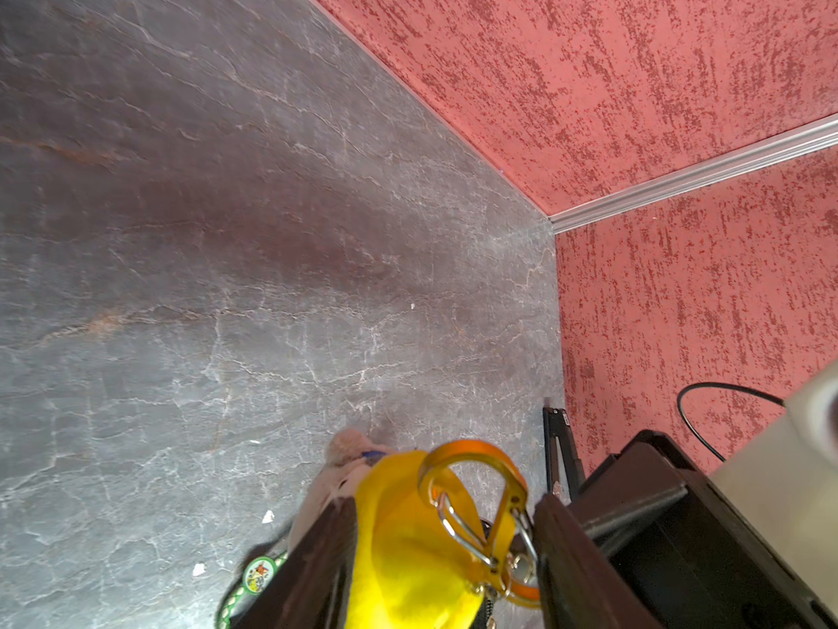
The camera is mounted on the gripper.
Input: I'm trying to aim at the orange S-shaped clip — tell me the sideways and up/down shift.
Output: 1 inch to the right and 1 inch down should do it.
